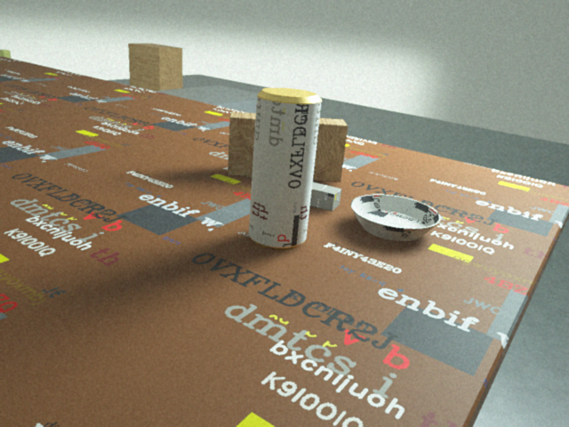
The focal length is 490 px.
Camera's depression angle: 22 degrees
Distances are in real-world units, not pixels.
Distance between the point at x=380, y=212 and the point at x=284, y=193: 15.6 cm
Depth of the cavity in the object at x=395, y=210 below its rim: 1.5 cm
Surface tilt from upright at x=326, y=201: 0 degrees
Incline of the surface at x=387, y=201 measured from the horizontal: 57 degrees
